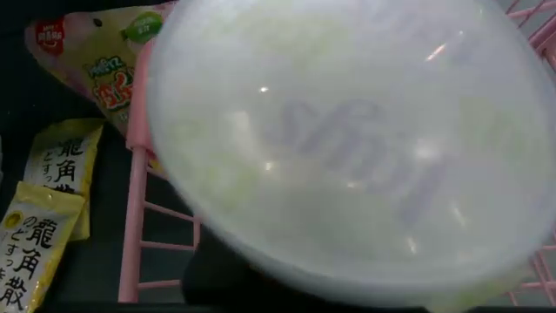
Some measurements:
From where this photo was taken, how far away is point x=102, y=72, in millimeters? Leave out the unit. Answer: 276
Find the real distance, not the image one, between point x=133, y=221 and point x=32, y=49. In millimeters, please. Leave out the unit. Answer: 253
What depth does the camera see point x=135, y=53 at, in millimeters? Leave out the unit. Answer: 258
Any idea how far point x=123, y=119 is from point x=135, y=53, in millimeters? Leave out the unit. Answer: 85
